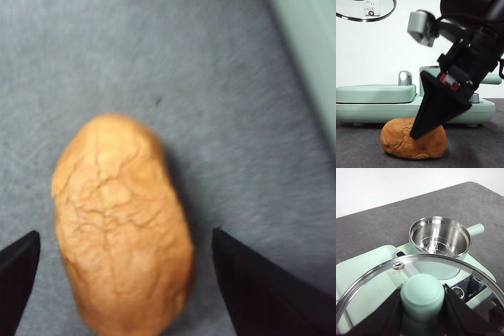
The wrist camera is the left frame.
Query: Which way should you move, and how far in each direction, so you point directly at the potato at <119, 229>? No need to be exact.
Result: 3 mm left and 7 mm up, roughly.
